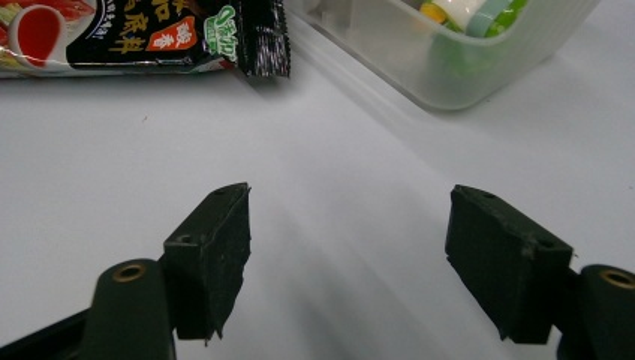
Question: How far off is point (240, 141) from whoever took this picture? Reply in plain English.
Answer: Along the camera's viewing axis, point (240, 141) is 17.5 centimetres out.

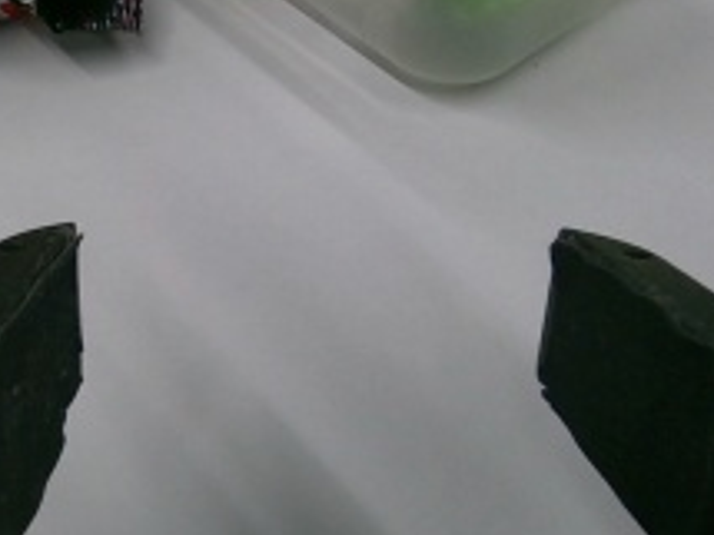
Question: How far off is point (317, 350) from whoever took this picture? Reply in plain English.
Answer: Along the camera's viewing axis, point (317, 350) is 16.2 centimetres out.

